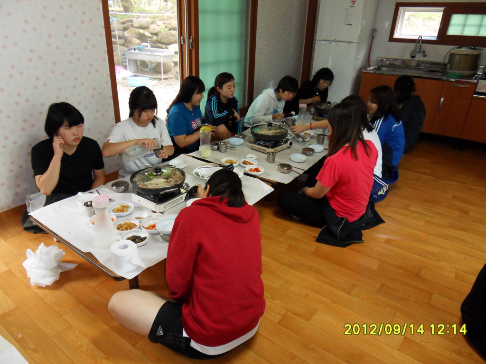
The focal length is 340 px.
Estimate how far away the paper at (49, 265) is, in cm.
178.0
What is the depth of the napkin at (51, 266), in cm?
178.0
